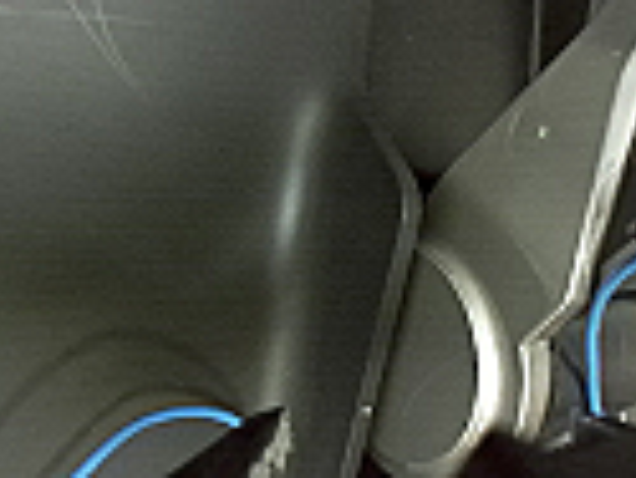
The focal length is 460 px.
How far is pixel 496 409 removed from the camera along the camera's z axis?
0.17 metres

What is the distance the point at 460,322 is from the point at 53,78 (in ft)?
0.54

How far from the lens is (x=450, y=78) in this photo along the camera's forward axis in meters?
0.29

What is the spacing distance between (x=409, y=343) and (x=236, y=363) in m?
0.08

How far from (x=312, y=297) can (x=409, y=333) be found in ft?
0.15

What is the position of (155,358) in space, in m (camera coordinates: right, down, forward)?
(-0.063, 0.047, 0.180)

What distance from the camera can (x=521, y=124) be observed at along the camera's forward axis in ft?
0.56

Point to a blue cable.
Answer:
[597,322]

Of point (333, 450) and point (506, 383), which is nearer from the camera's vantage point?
point (506, 383)

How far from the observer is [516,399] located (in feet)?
0.53

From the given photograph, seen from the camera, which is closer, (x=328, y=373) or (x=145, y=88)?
(x=145, y=88)

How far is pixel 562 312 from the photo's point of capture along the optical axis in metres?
0.15

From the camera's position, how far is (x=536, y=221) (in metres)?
0.16

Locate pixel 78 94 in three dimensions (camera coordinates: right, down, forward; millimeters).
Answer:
(-78, -47, 154)

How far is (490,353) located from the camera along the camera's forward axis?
16.5 centimetres

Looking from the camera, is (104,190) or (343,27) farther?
(343,27)

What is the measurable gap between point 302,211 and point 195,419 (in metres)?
0.10

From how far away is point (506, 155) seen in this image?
17.3cm
